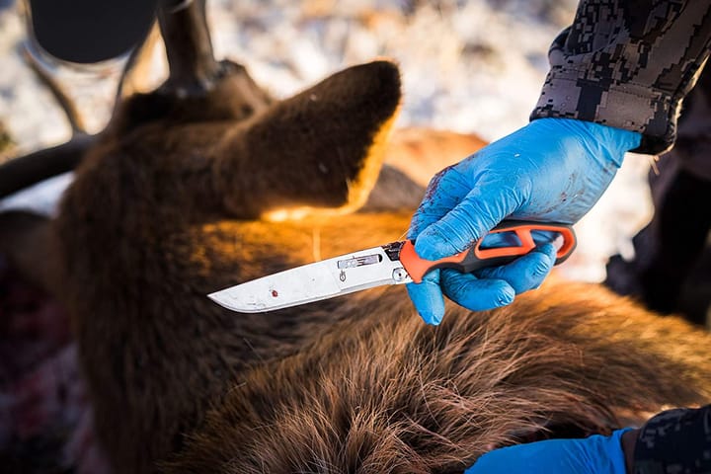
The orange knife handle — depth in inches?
18

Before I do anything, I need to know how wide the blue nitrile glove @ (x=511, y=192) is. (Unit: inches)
3

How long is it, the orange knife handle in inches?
4

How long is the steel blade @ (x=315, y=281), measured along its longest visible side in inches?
4

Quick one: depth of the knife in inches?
17

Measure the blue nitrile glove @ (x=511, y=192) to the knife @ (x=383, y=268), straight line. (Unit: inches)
3

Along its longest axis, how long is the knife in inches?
8

